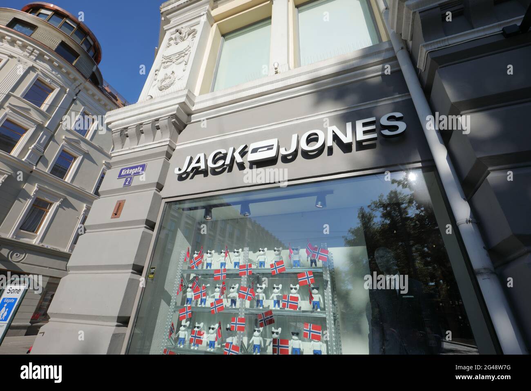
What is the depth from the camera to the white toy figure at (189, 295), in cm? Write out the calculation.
Opposite edges: (190, 285), (189, 305)
Real span across the line of sight ~ 28.4 cm
Span in pixels = sqrt((190 - 189)**2 + (305 - 285)**2) = 20 px
Focal length ~ 230 px
Distance from the camera = focal length * real span / span in pixels = 230 * 28.4 / 20 = 326.6 cm
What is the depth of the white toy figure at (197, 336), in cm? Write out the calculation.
Opposite edges: (199, 323), (194, 349)
Real span across the line of sight ~ 36.4 cm
Span in pixels = sqrt((199 - 194)**2 + (349 - 323)**2) = 26 px
Distance from the camera = focal length * real span / span in pixels = 230 * 36.4 / 26 = 322.0 cm
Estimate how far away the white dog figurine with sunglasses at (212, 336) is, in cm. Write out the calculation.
Opposite edges: (212, 324), (212, 351)
Real span across the line of sight ~ 35.3 cm
Span in pixels = 351 - 324 = 27 px
Distance from the camera = focal length * real span / span in pixels = 230 * 35.3 / 27 = 300.7 cm
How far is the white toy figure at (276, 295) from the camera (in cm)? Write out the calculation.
Opposite edges: (277, 284), (274, 309)
Real span across the line of sight ~ 32.6 cm
Span in pixels = sqrt((277 - 274)**2 + (309 - 284)**2) = 25 px
Distance from the camera = focal length * real span / span in pixels = 230 * 32.6 / 25 = 299.9 cm
